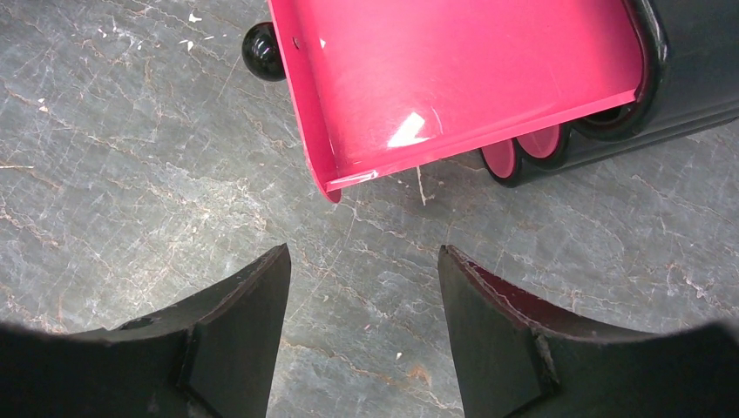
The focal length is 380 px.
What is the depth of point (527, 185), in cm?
31.8
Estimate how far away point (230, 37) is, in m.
0.32
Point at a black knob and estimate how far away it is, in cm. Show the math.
Position in the image: (260, 48)
Endpoints: (254, 25), (267, 80)
Size in the image = √((267 − 254)² + (80 − 25)²) = 57 px
True size ≈ 2.9 cm
Depth = focal length × true size ÷ size in the image = 380 × 2.9 ÷ 57 = 19.3 cm
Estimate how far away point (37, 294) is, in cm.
28.9
